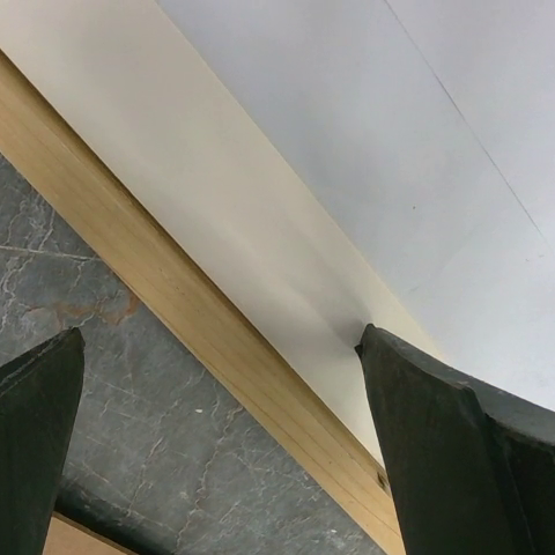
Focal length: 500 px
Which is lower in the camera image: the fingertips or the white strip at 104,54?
The fingertips are lower in the camera image.

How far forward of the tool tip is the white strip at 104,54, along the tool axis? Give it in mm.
Looks like 45 mm.

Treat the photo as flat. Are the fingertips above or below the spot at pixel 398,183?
In the photo, the fingertips are below the spot at pixel 398,183.

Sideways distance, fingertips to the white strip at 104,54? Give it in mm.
I'd say 30 mm to the left.

